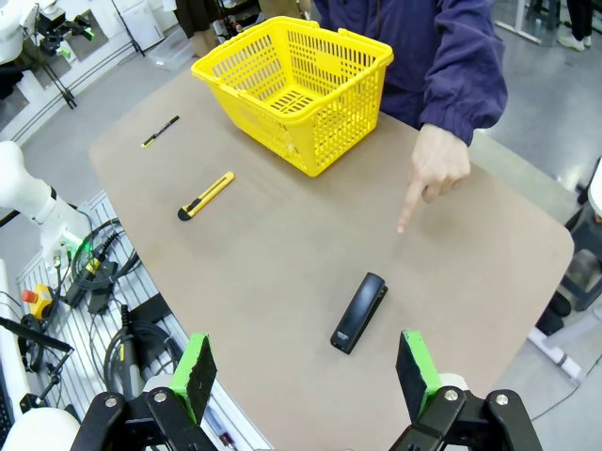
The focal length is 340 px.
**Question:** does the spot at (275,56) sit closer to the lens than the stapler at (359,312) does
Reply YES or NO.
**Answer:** NO

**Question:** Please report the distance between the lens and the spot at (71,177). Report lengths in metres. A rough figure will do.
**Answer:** 2.41 metres

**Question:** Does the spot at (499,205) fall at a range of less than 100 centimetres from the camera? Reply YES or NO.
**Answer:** YES

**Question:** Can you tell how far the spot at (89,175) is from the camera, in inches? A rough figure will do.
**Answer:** 92 inches

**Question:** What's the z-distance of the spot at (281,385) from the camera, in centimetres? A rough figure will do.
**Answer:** 47 centimetres

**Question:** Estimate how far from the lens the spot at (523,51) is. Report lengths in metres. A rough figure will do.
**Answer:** 2.20 metres

